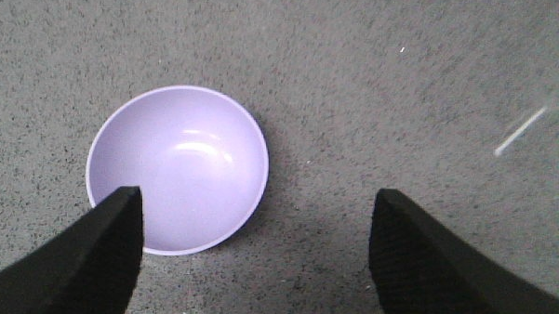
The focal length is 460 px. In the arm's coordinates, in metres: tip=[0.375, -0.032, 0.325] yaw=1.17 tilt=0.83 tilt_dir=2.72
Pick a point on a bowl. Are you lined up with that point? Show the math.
Bowl: at (181, 142)
Going straight down, the gripper lands at: (245, 298)
Gap right in the image ≈ -0.058 m
Gap up in the image ≈ 0.123 m
Image right, in the arm's axes = (cos(yaw), sin(yaw)) = (cos(1.17), sin(1.17)) = (0.390, 0.921)
Image up, in the arm's axes = (-sin(yaw), cos(yaw)) = (-0.921, 0.390)
Move = gap right × image right + gap up × image up = -0.058 × (0.390, 0.921) + 0.123 × (-0.921, 0.390) = (-0.136, -0.005) m
Target = tip + move = (0.375, -0.032) + (-0.136, -0.005) = (0.239, -0.037) m
Distance to move = √((-0.136)² + (-0.005)²) = 0.136 m
Lined up (within 0.02 m)? 0.136 ≥ 0.02, so no
